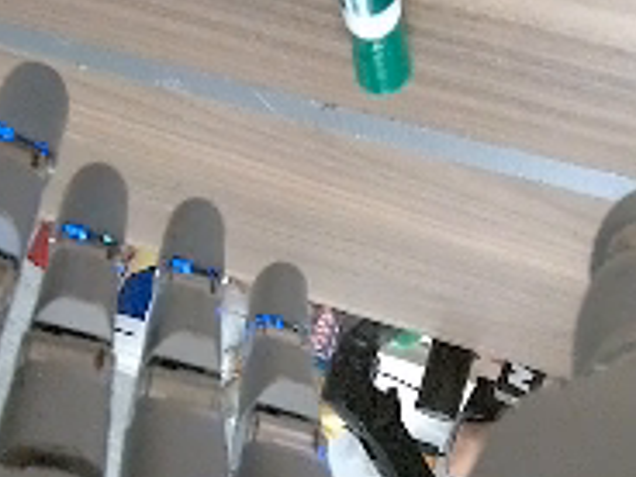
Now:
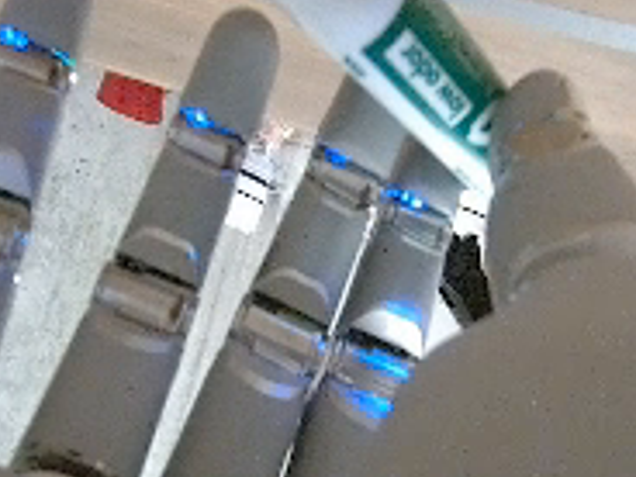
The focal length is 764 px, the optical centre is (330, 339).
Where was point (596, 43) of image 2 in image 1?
[484, 168]
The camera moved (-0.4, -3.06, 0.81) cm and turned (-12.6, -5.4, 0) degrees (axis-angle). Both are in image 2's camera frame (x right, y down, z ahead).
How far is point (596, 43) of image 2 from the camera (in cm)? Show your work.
Match in image 1: (484, 168)
Lens distortion: small, but non-square pixels can throw off triangulation
Depth by eye ≈ 25.9 cm
